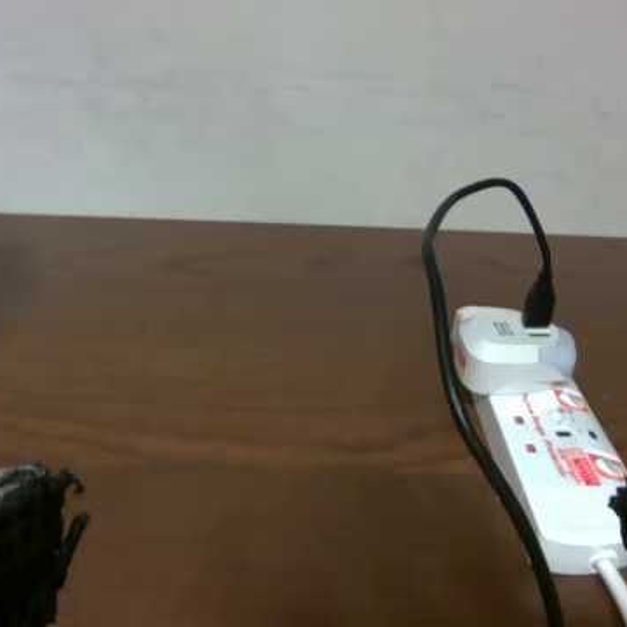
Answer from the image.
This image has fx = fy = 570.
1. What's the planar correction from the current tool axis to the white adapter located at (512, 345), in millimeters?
105 millimeters right, 86 millimeters down
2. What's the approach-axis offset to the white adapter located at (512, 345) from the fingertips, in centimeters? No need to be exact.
approximately 22 centimeters
